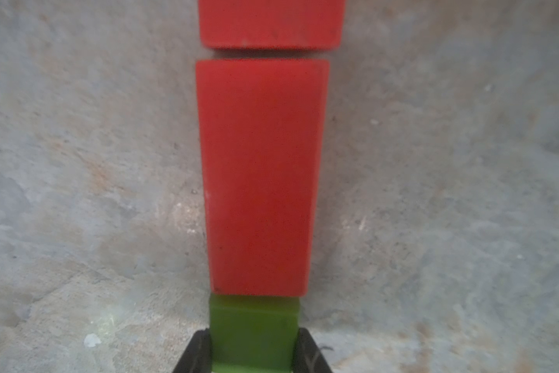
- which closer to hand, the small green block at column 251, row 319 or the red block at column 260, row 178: The small green block.
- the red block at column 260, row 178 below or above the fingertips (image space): Above.
